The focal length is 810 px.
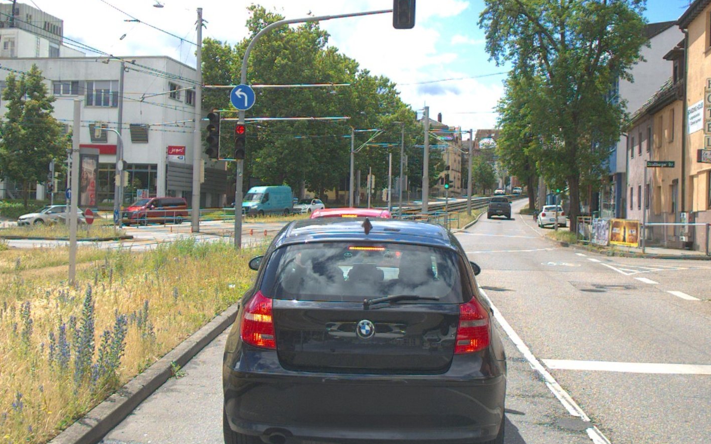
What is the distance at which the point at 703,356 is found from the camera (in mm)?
8814

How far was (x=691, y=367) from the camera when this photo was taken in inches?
323

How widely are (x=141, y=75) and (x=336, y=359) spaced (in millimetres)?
67458

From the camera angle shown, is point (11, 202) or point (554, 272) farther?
point (11, 202)

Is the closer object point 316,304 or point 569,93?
point 316,304

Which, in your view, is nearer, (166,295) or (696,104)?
(166,295)

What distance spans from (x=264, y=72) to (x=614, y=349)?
2652 inches

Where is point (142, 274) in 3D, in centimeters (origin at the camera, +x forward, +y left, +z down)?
(1412, 373, 89)

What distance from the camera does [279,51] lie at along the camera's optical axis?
240 ft

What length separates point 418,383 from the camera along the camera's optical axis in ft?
14.5

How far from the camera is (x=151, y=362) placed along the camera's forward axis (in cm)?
701

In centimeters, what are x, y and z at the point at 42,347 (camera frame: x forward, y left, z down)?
(753, 292, 112)

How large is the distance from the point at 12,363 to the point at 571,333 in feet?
21.5

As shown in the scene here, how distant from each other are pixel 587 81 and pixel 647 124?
5888 mm

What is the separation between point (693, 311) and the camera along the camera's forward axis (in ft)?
41.5

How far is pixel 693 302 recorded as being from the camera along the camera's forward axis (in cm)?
1372

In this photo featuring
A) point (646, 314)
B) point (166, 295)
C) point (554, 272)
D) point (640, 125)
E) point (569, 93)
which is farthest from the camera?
point (640, 125)

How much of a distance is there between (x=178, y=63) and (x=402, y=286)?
2677 inches

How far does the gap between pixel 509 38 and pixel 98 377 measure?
3915 centimetres

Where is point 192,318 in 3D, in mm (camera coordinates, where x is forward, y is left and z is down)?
(9560, 1920, 1091)

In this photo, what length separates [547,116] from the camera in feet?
127

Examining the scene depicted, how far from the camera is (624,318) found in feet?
38.5

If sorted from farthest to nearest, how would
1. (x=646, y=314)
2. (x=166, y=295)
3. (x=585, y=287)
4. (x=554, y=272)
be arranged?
(x=554, y=272) > (x=585, y=287) > (x=646, y=314) > (x=166, y=295)
